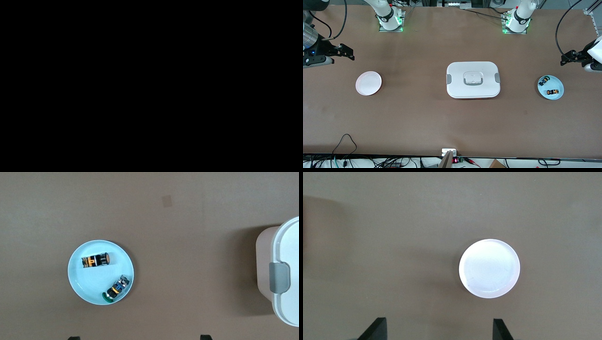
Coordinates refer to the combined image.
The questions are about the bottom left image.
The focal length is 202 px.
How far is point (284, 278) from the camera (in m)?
0.406
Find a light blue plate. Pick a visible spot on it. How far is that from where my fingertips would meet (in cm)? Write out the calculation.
Where the fingertips would meet: at (142, 339), depth ≈ 16.4 cm
Light blue plate: at (82, 282), depth ≈ 58.1 cm
Ahead = object depth − fingertip depth = 58.1 − 16.4 = 41.7 cm
Right of the fingertips ≈ -19.8 cm
Down from the fingertips ≈ -0.7 cm
Distance = √(ahead² + right² + down²) = √(41.7² + (-19.8)² + (-0.7)²) = 46.2 cm
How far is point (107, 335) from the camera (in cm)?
60.9
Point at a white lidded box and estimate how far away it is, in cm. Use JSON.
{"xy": [298, 271], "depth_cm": 40.4}
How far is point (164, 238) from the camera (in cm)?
55.6
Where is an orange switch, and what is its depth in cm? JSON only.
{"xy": [95, 260], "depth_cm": 53.3}
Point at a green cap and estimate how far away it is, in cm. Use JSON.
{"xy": [115, 288], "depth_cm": 54.6}
